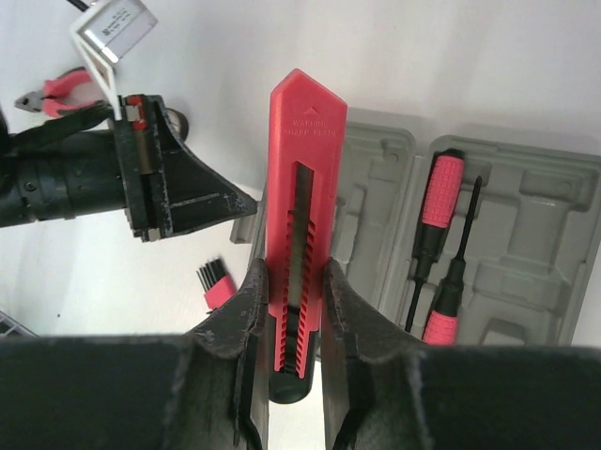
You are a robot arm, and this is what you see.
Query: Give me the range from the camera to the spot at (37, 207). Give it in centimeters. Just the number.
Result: 22.3
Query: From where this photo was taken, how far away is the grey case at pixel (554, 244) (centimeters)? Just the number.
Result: 26.0
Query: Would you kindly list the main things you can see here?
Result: Utility knife, screwdrivers, pliers, small brush, open case.
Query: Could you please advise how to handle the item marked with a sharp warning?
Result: Hold the handle, keep the blade retracted.
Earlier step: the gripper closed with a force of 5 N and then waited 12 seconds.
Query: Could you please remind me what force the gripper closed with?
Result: 5 N
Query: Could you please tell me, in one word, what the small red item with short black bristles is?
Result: Brush
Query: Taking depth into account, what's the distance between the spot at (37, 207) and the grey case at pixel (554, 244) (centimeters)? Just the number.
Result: 34.6
